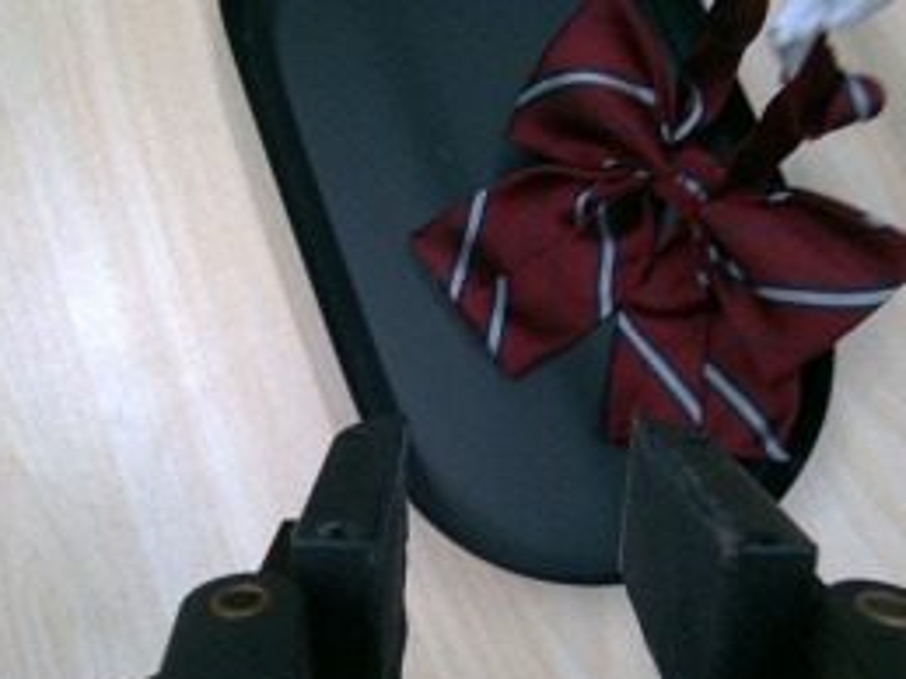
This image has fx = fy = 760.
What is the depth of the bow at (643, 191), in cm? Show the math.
Real size ≈ 12.4 cm
Endpoints: (520, 104), (845, 334)
Size in pixels = √((845 − 520)² + (334 − 104)²) = 398 px
Distance = focal length × real size / size in pixels = 760 × 12.4 / 398 = 23.7 cm
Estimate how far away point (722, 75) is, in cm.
23.6
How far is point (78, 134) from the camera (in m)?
0.28
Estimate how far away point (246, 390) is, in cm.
27.0
